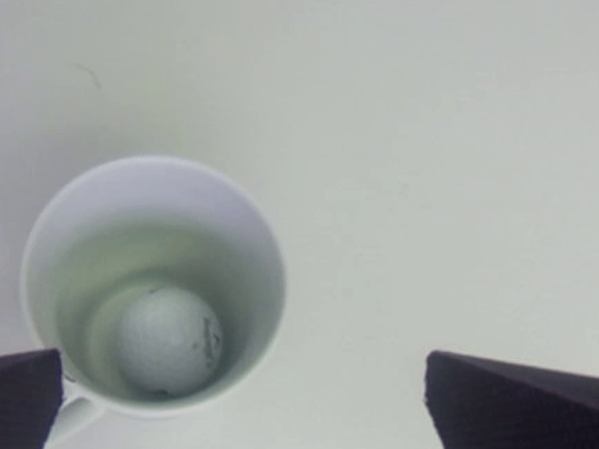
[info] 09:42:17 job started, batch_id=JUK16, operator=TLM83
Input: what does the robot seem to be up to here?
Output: putting a ball in or taking it out of a cup
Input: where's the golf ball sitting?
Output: inside the white mug
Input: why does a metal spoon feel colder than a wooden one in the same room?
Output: metal conducts heat away from your hand faster than wood does.
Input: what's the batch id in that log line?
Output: the batch id is JUK16.
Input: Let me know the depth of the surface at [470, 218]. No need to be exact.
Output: 336 millimetres
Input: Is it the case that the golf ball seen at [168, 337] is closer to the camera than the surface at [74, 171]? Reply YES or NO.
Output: YES
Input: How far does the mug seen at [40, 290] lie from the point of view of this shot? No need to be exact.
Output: 187 millimetres
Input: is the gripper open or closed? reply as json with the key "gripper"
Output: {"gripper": "open"}
